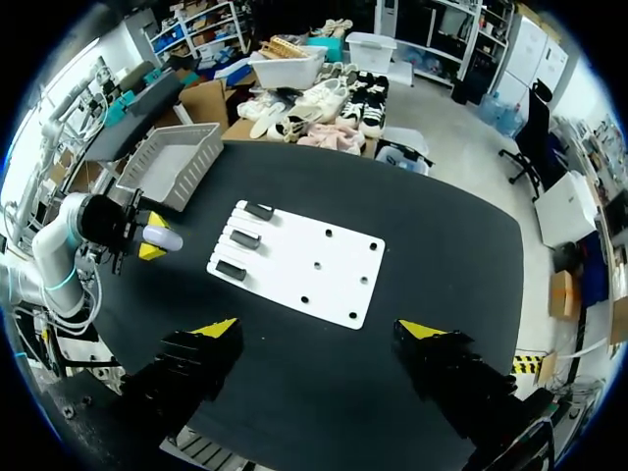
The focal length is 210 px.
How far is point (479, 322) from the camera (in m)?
0.292
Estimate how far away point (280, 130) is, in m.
0.737
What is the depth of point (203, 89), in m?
1.002
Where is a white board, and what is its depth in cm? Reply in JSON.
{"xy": [315, 267], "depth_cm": 34.3}
